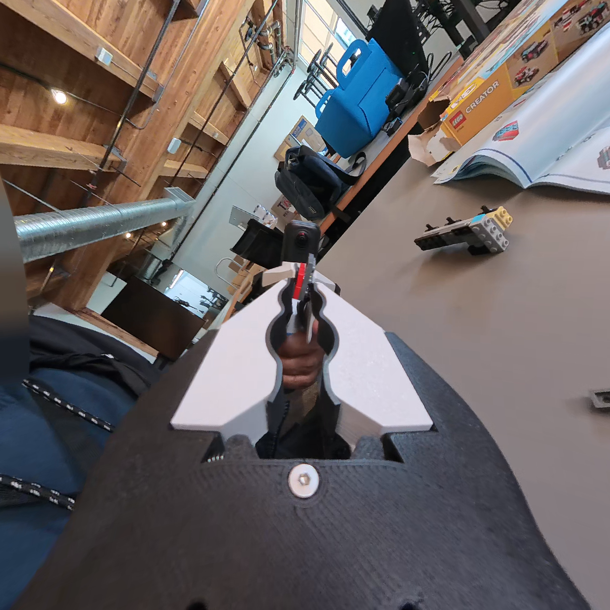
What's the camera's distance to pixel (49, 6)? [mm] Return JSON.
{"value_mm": 2005}
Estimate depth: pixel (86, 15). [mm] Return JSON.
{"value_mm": 2535}
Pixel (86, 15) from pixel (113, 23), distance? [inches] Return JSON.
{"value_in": 14.2}
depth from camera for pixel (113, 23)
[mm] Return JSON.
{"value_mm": 2811}
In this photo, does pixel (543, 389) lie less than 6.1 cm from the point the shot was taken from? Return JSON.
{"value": false}
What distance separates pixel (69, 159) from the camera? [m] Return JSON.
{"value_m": 3.057}
